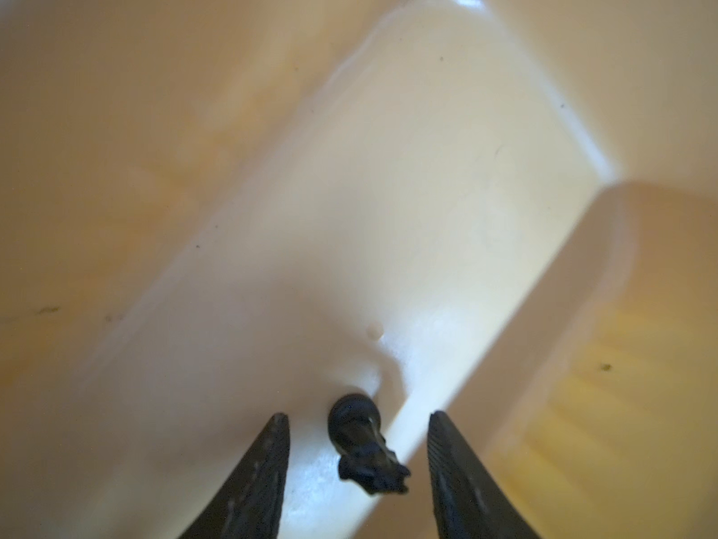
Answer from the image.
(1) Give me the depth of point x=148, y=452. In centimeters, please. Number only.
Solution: 9.3
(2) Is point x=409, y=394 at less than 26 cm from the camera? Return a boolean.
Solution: true
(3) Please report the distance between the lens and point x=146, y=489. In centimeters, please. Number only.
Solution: 9.4
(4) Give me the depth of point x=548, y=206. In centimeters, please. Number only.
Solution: 11.8
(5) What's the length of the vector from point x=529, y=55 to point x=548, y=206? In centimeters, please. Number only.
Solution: 5.3
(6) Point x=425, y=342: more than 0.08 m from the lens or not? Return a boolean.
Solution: true
